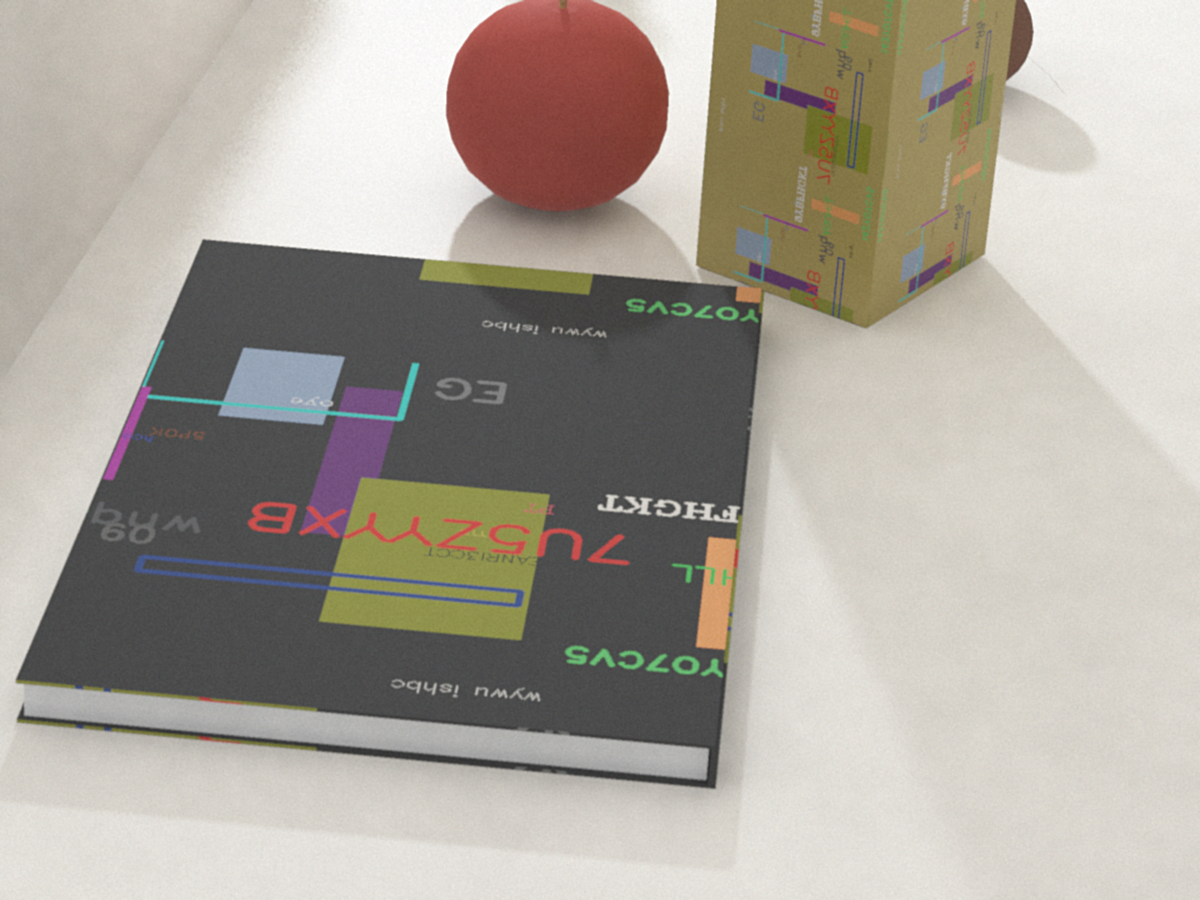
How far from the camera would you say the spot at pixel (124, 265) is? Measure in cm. 107.1 cm.
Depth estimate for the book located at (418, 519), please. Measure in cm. 92.4 cm.
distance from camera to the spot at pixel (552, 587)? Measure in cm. 89.8 cm.
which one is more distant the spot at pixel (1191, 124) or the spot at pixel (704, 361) The spot at pixel (1191, 124).
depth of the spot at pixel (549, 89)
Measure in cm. 108.0 cm.
